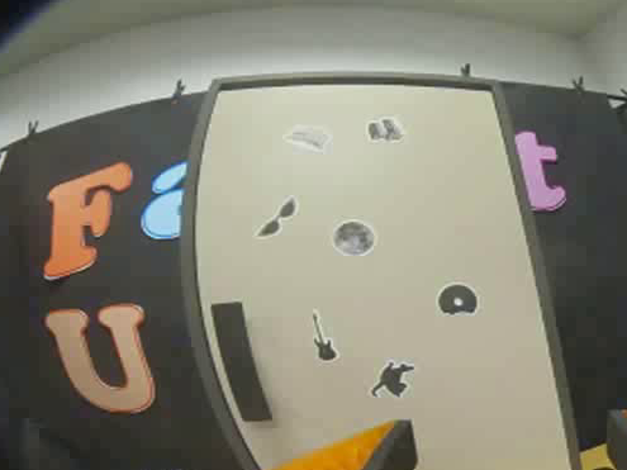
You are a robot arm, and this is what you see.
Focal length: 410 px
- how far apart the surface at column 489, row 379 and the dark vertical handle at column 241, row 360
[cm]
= 27.2
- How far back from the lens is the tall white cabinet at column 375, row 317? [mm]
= 425
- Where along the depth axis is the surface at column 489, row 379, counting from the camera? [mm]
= 407
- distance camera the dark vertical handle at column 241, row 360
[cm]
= 38.1
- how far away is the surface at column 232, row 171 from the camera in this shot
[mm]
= 473
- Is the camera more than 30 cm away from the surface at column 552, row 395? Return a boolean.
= true
